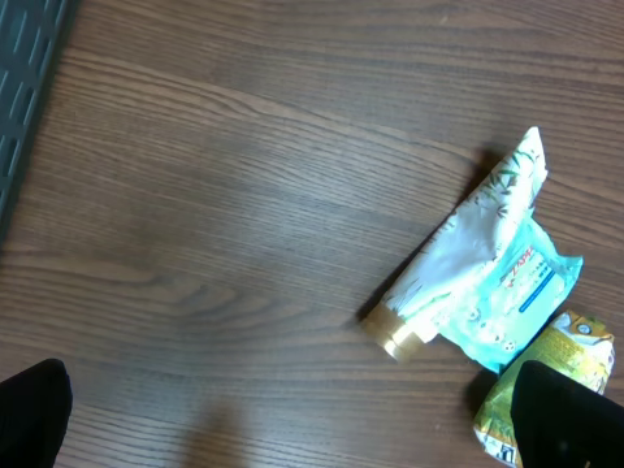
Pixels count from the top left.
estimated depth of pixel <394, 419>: 37.8cm
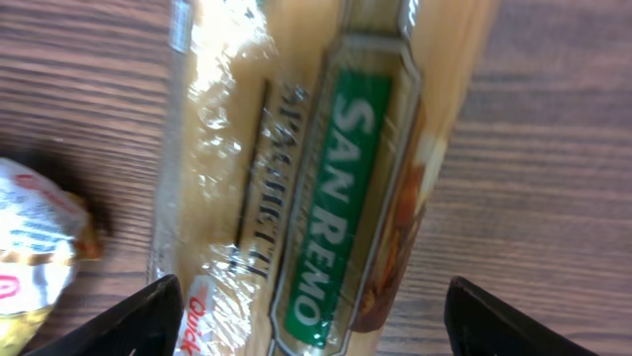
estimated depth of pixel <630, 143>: 10.8cm
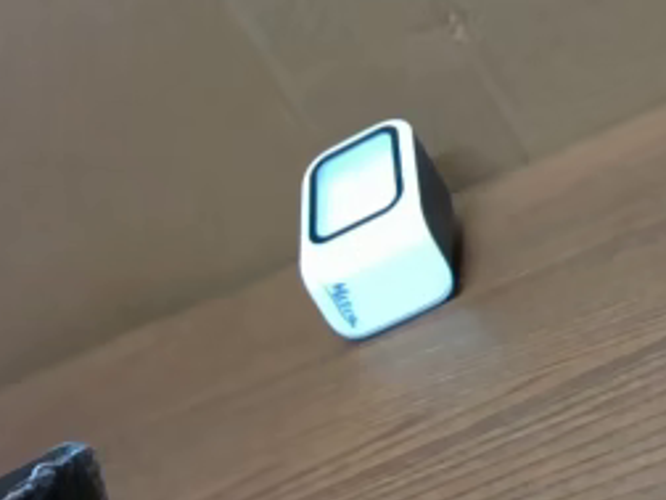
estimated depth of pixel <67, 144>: 78.7cm
